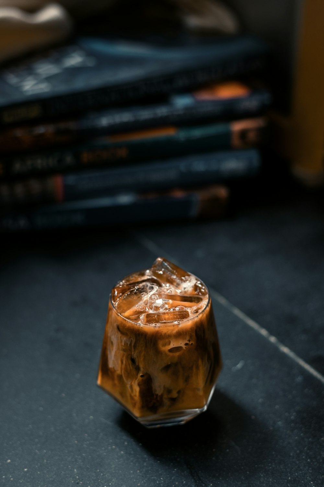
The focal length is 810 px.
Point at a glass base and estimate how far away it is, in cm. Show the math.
Pixel: (172, 416)
Opposite edges: (140, 423), (207, 406)
Size in the image = sqrt((207 - 140)^2 + (423 - 406)^2) = 69 px
Actual size ≈ 5.0 cm
Distance = focal length * actual size / size in the image = 810 * 5.0 / 69 = 58.7 cm
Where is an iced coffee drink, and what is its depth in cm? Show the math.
Pixel: (160, 344)
Opposite edges: (159, 257), (160, 423)
Size in the image = sqrt((160 - 159)^2 + (423 - 257)^2) = 166 px
Actual size ≈ 11.8 cm
Distance = focal length * actual size / size in the image = 810 * 11.8 / 166 = 57.6 cm
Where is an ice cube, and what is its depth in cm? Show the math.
Pixel: (164, 317)
Opposite edges: (140, 319), (188, 314)
Size in the image = sqrt((188 - 140)^2 + (319 - 314)^2) = 48 px
Actual size ≈ 3.3 cm
Distance = focal length * actual size / size in the image = 810 * 3.3 / 48 = 55.7 cm
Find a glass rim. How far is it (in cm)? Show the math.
Pixel: (166, 323)
Opposite edges: (122, 319), (207, 306)
Size in the image = sqrt((207 - 122)^2 + (319 - 306)^2) = 86 px
Actual size ≈ 5.8 cm
Distance = focal length * actual size / size in the image = 810 * 5.8 / 86 = 54.6 cm
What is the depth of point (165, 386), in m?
0.57
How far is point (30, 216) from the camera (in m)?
0.84
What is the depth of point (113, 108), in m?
0.87
